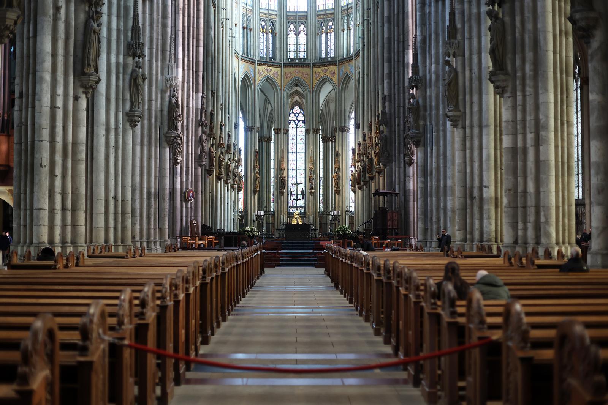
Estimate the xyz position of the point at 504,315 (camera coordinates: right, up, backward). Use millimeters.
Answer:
(1347, -762, -4129)

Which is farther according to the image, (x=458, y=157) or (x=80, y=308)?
(x=458, y=157)

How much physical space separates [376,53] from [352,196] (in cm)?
1853

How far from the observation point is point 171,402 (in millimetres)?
5840

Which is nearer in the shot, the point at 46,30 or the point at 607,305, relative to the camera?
the point at 607,305

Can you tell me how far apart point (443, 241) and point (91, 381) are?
17829 mm

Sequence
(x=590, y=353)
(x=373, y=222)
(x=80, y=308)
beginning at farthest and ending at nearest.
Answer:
(x=373, y=222), (x=80, y=308), (x=590, y=353)

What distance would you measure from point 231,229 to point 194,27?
57.2 feet

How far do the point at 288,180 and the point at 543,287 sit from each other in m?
50.6

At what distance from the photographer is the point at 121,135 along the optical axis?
20.2m

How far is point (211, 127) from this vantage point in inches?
1467

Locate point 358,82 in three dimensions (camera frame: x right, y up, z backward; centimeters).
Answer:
(451, 998, -5131)

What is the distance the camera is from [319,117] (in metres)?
58.3

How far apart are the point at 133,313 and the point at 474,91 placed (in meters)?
16.4

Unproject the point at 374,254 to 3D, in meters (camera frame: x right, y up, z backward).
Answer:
(2.21, -1.64, -19.41)

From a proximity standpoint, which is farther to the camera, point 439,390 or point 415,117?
point 415,117

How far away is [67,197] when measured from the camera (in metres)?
14.8

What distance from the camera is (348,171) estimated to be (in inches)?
2216

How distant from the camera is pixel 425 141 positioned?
86.6ft

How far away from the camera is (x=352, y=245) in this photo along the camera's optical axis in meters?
25.4

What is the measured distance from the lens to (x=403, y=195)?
32.3 m

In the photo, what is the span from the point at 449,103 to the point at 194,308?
1433cm

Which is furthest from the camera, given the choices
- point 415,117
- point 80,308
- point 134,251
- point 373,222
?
point 373,222
